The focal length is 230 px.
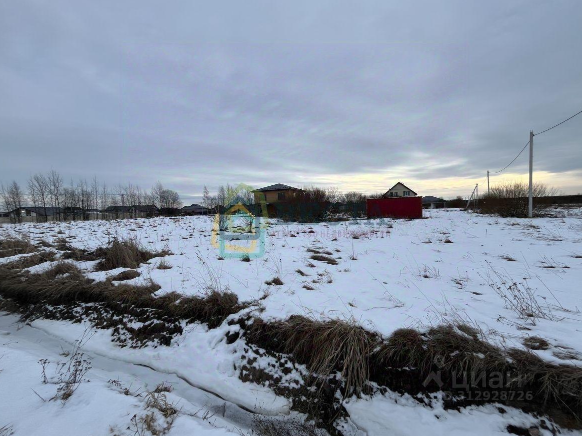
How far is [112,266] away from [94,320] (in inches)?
90.4

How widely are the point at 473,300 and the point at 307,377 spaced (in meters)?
3.00

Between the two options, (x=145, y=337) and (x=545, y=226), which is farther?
(x=545, y=226)

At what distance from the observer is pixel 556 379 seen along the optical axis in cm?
203

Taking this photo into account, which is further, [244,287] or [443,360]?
[244,287]

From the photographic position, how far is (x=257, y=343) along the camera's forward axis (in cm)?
326

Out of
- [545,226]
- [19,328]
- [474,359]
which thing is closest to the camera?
[474,359]

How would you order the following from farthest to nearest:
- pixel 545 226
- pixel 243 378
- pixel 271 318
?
pixel 545 226 → pixel 271 318 → pixel 243 378

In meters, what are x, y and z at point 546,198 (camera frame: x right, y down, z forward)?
(19.27, -1.45, 17.09)

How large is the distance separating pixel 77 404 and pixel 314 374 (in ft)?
7.93

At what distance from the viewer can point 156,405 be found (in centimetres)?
240

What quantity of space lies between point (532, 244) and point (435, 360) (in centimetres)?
807

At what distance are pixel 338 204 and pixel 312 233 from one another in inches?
382

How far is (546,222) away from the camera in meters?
12.7

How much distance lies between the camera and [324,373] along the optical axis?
266cm

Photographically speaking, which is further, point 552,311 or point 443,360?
point 552,311

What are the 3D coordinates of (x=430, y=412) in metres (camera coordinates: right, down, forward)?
(1.34, 1.86, 2.21)

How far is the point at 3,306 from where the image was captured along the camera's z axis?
5076 mm

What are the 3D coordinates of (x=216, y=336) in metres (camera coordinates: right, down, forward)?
(-1.11, 1.77, 3.49)

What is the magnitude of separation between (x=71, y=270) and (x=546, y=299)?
9.60 m

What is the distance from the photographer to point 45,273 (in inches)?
224

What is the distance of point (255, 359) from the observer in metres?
3.10

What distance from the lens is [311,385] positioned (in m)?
2.67
